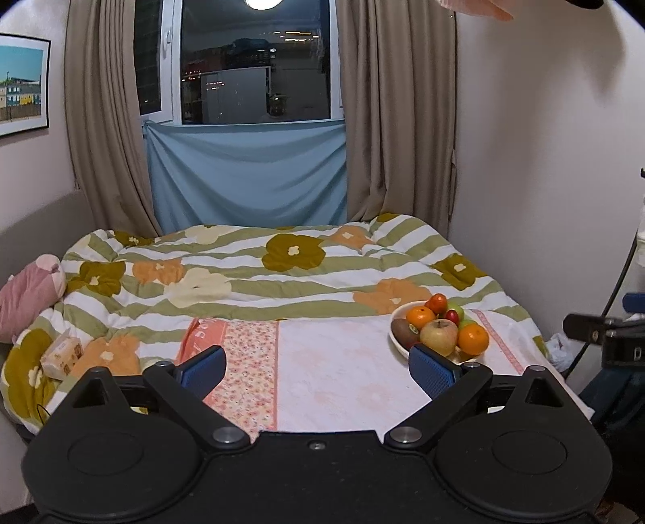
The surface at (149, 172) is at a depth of 1.47 meters.
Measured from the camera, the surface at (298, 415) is 0.42 meters away.
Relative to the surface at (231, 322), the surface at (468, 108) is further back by 0.65 meters.
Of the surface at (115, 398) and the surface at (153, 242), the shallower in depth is the surface at (115, 398).
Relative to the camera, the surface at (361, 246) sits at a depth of 1.37 meters.
